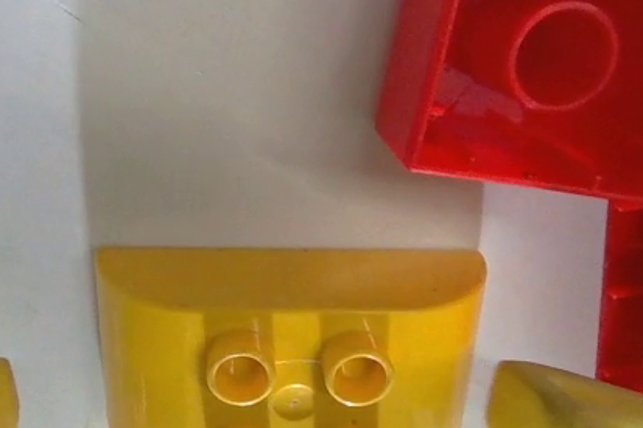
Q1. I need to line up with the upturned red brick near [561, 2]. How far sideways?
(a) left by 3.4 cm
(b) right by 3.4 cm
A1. b

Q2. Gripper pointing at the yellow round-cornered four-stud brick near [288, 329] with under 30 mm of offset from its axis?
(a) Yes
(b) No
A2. a

